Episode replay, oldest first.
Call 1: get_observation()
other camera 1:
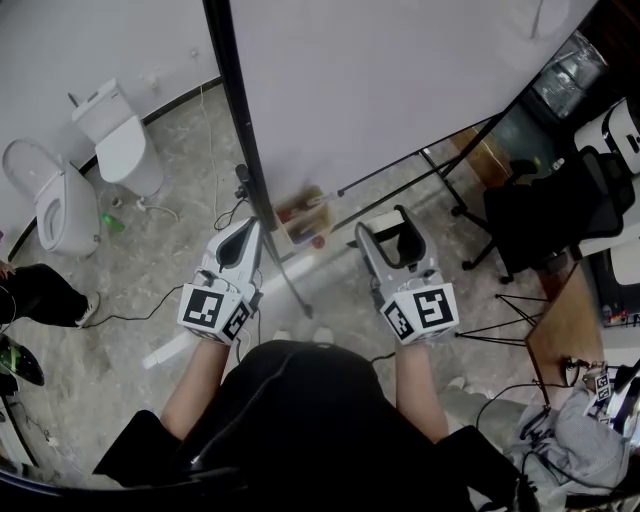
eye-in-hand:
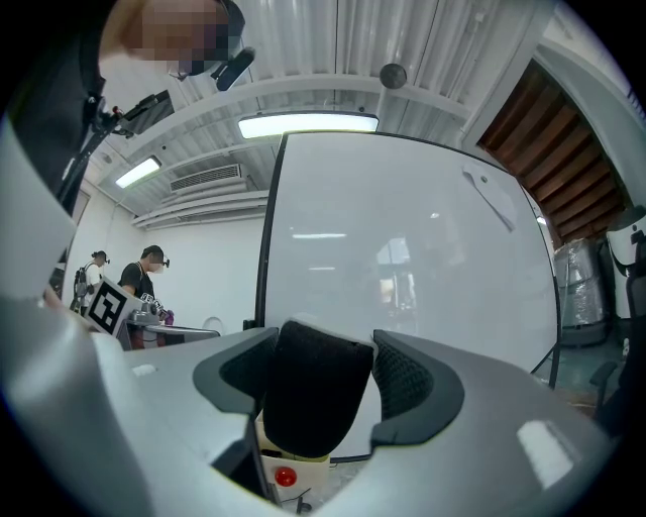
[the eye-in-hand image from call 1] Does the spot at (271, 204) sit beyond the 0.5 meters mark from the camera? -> no
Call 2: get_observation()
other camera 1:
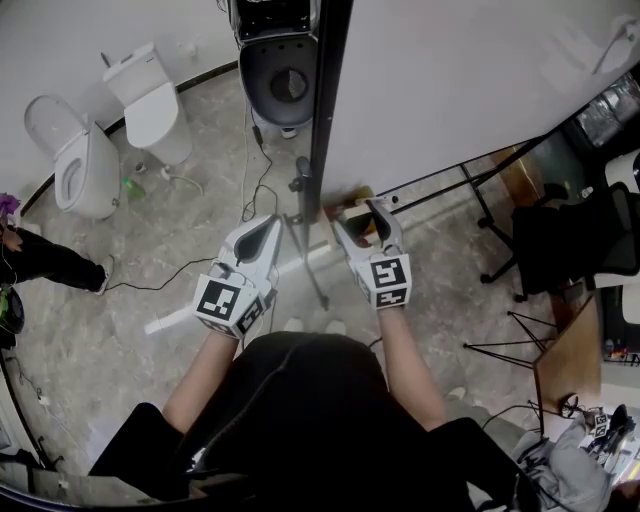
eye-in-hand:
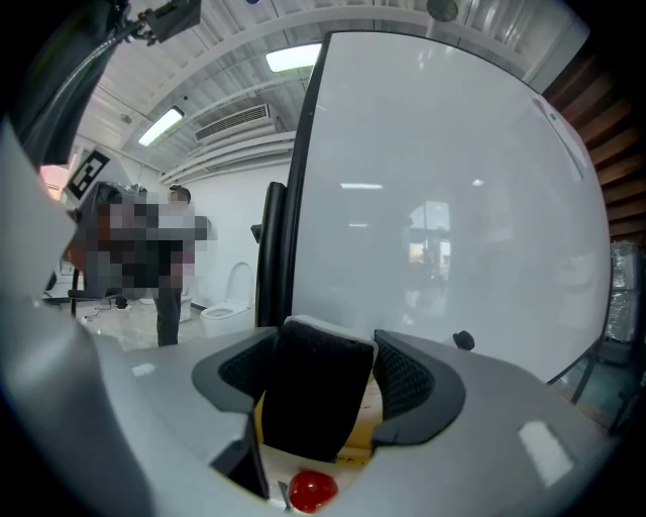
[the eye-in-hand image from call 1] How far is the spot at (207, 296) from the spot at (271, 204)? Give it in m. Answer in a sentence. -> A straight line from the spot at (207, 296) to the spot at (271, 204) would be 2.57 meters long.
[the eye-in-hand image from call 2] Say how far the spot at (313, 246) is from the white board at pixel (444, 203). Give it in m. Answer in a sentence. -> The 3D distance between the spot at (313, 246) and the white board at pixel (444, 203) comes to 0.15 meters.
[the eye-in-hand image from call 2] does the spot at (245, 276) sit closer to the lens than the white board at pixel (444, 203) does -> no
